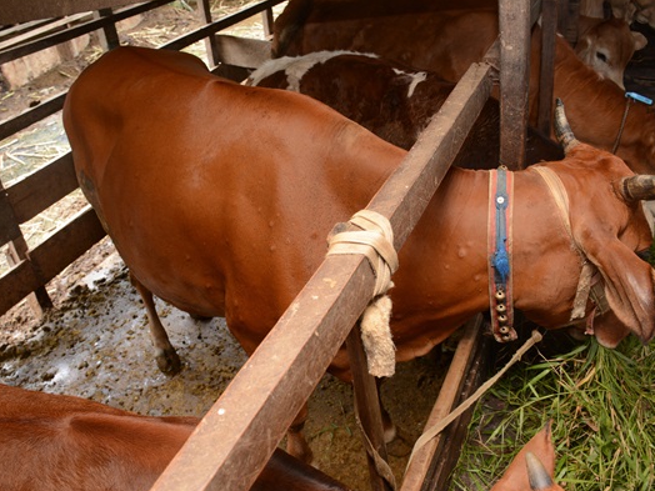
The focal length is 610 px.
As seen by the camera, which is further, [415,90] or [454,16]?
[454,16]

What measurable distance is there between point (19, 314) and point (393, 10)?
413 cm

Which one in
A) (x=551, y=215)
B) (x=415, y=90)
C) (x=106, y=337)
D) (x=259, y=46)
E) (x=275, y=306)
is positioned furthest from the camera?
(x=259, y=46)

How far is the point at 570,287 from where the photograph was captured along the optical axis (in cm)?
229

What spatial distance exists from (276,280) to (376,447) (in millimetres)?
939

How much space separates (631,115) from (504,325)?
8.87ft

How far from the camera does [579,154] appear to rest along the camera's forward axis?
2.48 meters

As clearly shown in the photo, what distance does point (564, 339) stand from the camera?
3.17m

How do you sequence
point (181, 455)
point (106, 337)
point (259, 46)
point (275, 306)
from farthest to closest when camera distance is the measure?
point (259, 46) > point (106, 337) > point (275, 306) > point (181, 455)

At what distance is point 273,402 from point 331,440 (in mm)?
2629

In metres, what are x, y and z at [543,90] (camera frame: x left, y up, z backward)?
(-1.34, 0.96, -3.81)

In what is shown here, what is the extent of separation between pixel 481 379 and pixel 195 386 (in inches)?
77.2

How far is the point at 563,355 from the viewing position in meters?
3.00

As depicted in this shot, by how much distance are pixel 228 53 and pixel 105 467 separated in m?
5.45

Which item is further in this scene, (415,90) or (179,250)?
(415,90)

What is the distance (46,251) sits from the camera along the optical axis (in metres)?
4.65

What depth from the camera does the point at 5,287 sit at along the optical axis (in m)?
4.34

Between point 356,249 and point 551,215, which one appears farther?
point 551,215

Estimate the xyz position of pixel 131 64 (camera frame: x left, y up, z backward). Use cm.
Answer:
(113, 105, -348)

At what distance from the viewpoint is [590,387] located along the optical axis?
2831mm

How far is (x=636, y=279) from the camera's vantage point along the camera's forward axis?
6.69 feet

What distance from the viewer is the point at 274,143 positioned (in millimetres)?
2549

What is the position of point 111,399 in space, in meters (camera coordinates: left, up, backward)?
(1.45, -1.04, -4.04)
